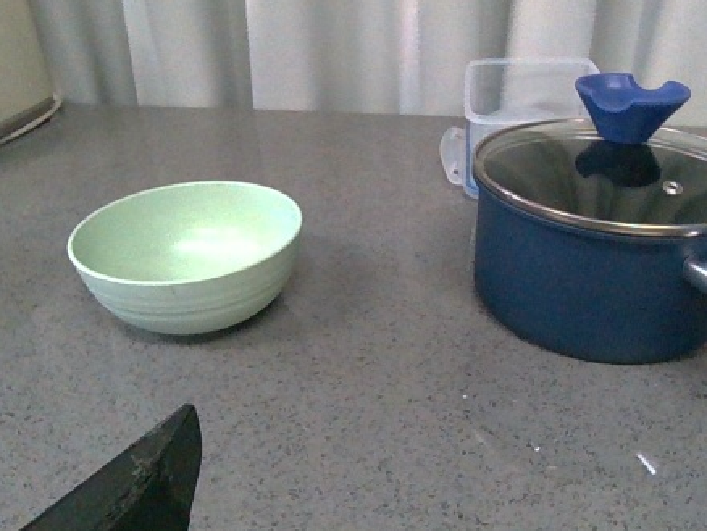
How far does the camera sit from the glossy pale mint-green round bowl located at <186, 255>? No need to be exact.
=> 446 millimeters
How far does the camera sit from the point at <343, 280>? No need to be exact.
=> 436 millimeters
How far does the camera sit from the point at <404, 13>? No need to be exact.
=> 710 millimeters
How far does the camera sit from the point at <675, 42>? No need to be exact.
=> 665 millimeters
